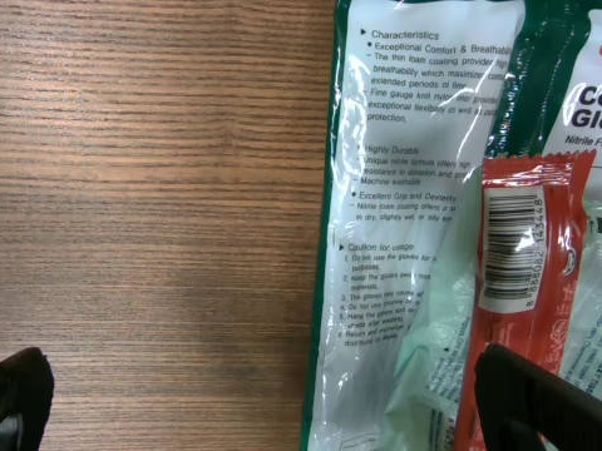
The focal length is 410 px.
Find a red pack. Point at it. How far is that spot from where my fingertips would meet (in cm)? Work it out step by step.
Where the fingertips would meet: pixel (261, 370), depth ≈ 9.5 cm
Red pack: pixel (534, 214), depth ≈ 9.8 cm
Ahead = object depth − fingertip depth = 9.8 − 9.5 = 0.3 cm
Right of the fingertips ≈ 6.7 cm
Down from the fingertips ≈ -3.7 cm
Straight-line distance = √(ahead² + right² + down²) = √(0.3² + 6.7² + (-3.7)²) = 7.7 cm
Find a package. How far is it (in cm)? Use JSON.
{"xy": [423, 50], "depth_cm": 12.3}
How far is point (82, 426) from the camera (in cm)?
16.9
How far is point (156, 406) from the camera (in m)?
0.168
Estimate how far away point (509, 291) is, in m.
0.103
